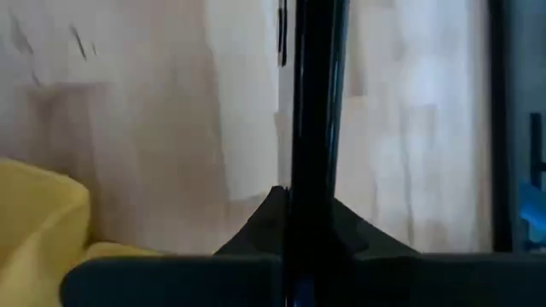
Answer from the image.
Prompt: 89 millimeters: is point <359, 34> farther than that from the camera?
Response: yep

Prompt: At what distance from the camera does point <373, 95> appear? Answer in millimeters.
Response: Somewhere near 216 millimeters.

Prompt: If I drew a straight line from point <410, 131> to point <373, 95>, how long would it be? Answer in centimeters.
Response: 5.0 centimeters or so.

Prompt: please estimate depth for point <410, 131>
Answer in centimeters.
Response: Looks like 23.3 centimeters.

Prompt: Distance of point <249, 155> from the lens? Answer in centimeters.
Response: Around 17.2 centimeters.

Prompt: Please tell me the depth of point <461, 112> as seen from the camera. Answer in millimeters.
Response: 263 millimeters from the camera.

